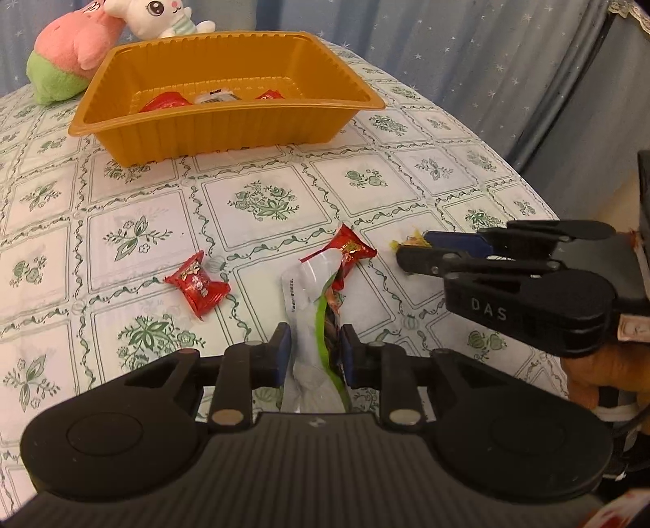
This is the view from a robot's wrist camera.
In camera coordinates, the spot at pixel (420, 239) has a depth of 23.1 cm.
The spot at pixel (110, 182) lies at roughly 21.0 cm from the camera.
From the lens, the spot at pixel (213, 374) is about 8.9 cm away.
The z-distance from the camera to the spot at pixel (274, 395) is 14.4 cm.
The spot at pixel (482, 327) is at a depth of 19.6 cm.
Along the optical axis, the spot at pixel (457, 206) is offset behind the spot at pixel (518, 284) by 16.3 cm.
